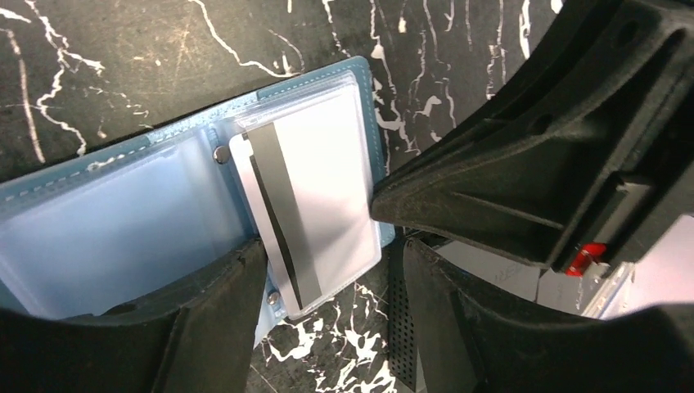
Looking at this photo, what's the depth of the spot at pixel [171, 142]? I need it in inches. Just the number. 4.7
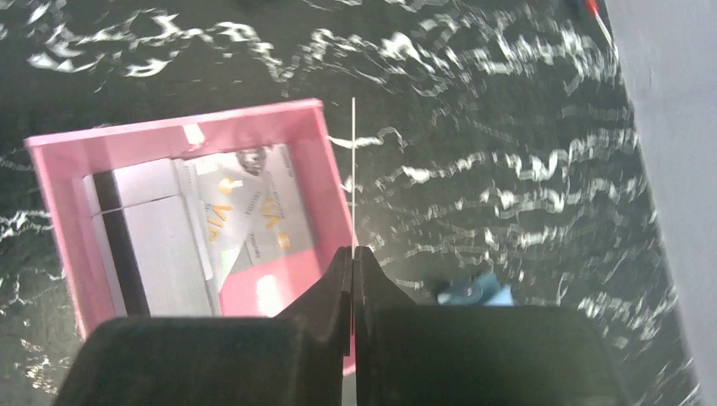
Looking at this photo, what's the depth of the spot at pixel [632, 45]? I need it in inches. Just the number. 18.9
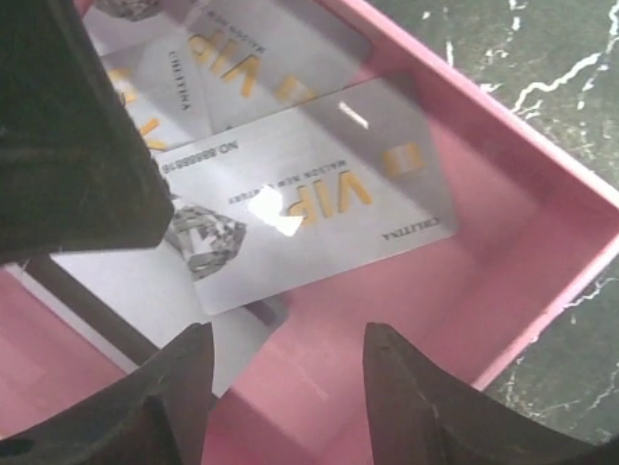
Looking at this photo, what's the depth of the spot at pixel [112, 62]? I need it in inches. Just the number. 8.0
